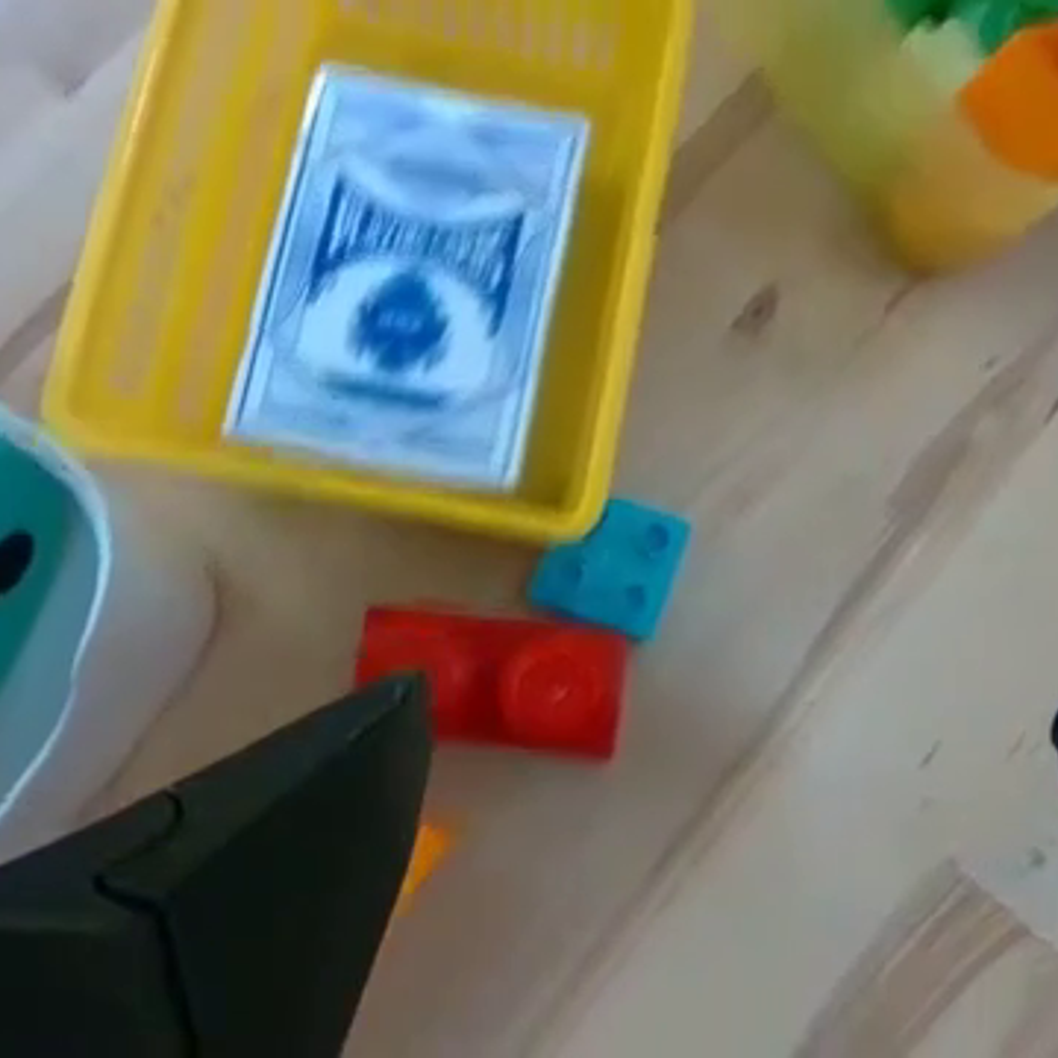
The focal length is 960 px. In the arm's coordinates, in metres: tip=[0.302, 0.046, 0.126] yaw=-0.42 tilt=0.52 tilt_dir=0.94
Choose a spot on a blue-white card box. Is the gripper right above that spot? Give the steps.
Blue-white card box: at (409, 271)
Spot straight below the gripper: (636, 697)
Gap right in the picture ≈ -0.056 m
Gap up in the picture ≈ 0.096 m
Picture right, in the arm's axes = (cos(yaw), sin(yaw)) = (cos(-0.42), sin(-0.42)) = (0.913, -0.408)
Picture up, in the arm's axes = (-sin(yaw), cos(yaw)) = (0.408, 0.913)
Move = gap right × picture right + gap up × picture up = -0.056 × (0.913, -0.408) + 0.096 × (0.408, 0.913) = (-0.012, 0.110) m
New position = tip + move = (0.302, 0.046) + (-0.012, 0.110) = (0.290, 0.156) m
Distance to move = √((-0.012)² + 0.110²) = 0.111 m
Lined up (within 0.02 m)? 0.111 ≥ 0.02, so no
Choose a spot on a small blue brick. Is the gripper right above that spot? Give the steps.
Small blue brick: at (609, 568)
Spot straight below the gripper: (636, 697)
Gap right in the picture ≈ -0.008 m
Gap up in the picture ≈ 0.031 m
Picture right, in the arm's axes = (cos(yaw), sin(yaw)) = (cos(-0.42), sin(-0.42)) = (0.913, -0.408)
Picture up, in the arm's axes = (-sin(yaw), cos(yaw)) = (0.408, 0.913)
Move = gap right × picture right + gap up × picture up = -0.008 × (0.913, -0.408) + 0.031 × (0.408, 0.913) = (0.005, 0.032) m
New position = tip + move = (0.302, 0.046) + (0.005, 0.032) = (0.307, 0.078) m
Distance to move = √(0.005² + 0.032²) = 0.032 m
Lined up (within 0.02 m)? 0.032 ≥ 0.02, so no
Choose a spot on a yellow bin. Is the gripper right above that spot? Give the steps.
Yellow bin: at (371, 483)
Spot straight below the gripper: (636, 697)
Gap right in the picture ≈ -0.059 m
Gap up in the picture ≈ 0.044 m
Picture right, in the arm's axes = (cos(yaw), sin(yaw)) = (cos(-0.42), sin(-0.42)) = (0.913, -0.408)
Picture up, in the arm's axes = (-sin(yaw), cos(yaw)) = (0.408, 0.913)
Move = gap right × picture right + gap up × picture up = -0.059 × (0.913, -0.408) + 0.044 × (0.408, 0.913) = (-0.036, 0.064) m
New position = tip + move = (0.302, 0.046) + (-0.036, 0.064) = (0.266, 0.110) m
Distance to move = √((-0.036)² + 0.064²) = 0.073 m
Lined up (within 0.02 m)? 0.073 ≥ 0.02, so no
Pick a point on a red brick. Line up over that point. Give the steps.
Red brick: at (495, 683)
Spot straight below the gripper: (636, 697)
Gap right in the picture ≈ -0.034 m
Gap up in the picture ≈ 0.003 m
Picture right, in the arm's axes = (cos(yaw), sin(yaw)) = (cos(-0.42), sin(-0.42)) = (0.913, -0.408)
Picture up, in the arm's axes = (-sin(yaw), cos(yaw)) = (0.408, 0.913)
Move = gap right × picture right + gap up × picture up = -0.034 × (0.913, -0.408) + 0.003 × (0.408, 0.913) = (-0.030, 0.017) m
New position = tip + move = (0.302, 0.046) + (-0.030, 0.017) = (0.272, 0.063) m
Distance to move = √((-0.030)² + 0.017²) = 0.034 m
Already lined up (within 0.02 m)? 0.034 ≥ 0.02, so no
